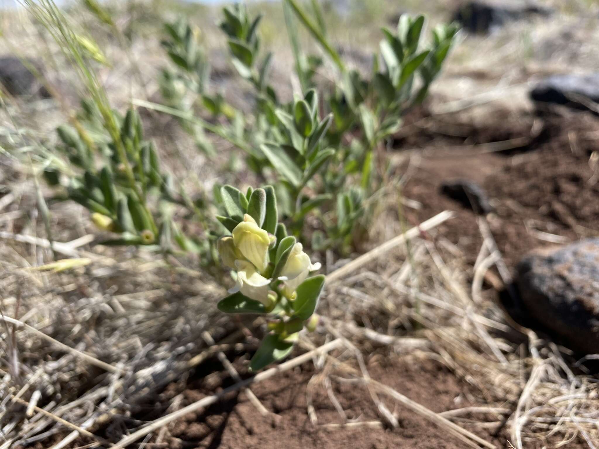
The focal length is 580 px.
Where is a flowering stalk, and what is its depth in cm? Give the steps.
Location: (268, 272)
Edge pixels: (233, 187), (287, 354)
Size in pixels = √((287 − 233)² + (354 − 187)²) = 176 px
Real size ≈ 6.2 cm
Distance from the camera = focal length × real size ÷ size in pixels = 580 × 6.2 ÷ 176 = 20.4 cm
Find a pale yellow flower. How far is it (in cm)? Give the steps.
Location: (252, 242)
Edge pixels: (244, 215), (264, 269)
Size in pixels = √((264 − 244)² + (269 − 215)²) = 58 px
Real size ≈ 1.9 cm
Distance from the camera = focal length × real size ÷ size in pixels = 580 × 1.9 ÷ 58 = 19.0 cm
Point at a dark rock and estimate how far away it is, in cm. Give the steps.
Location: (468, 194)
Edge pixels: (443, 182), (492, 208)
Size in pixels = √((492 − 443)² + (208 − 182)²) = 55 px
Real size ≈ 3.5 cm
Distance from the camera = focal length × real size ÷ size in pixels = 580 × 3.5 ÷ 55 = 36.9 cm
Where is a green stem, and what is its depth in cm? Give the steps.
Location: (193, 121)
Edge pixels: (134, 98), (251, 148)
Size in pixels = √((251 − 134)² + (148 − 98)²) = 127 px
Real size ≈ 5.8 cm
Distance from the camera = focal length × real size ÷ size in pixels = 580 × 5.8 ÷ 127 = 26.5 cm
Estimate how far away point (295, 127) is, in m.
0.231
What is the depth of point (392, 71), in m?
0.261
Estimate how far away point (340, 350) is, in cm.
27.2
